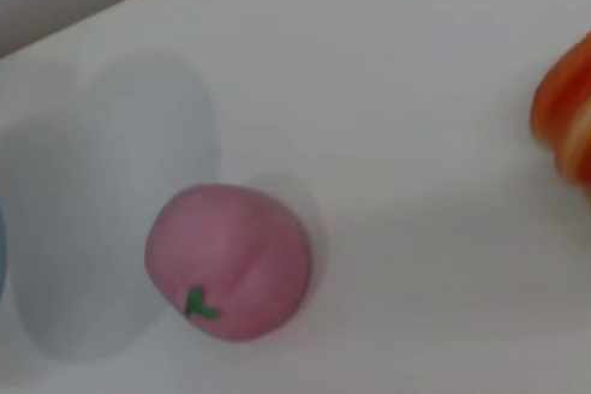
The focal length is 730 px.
Q1. need width of the pink ball
Tell me briefly.
A1. The real width of the pink ball is roughly 6.3cm.

Q2. How far away from the viewer does the pink ball sit? Use a full sentence.
A2. From the look of it, the pink ball is 26.1cm from the camera.

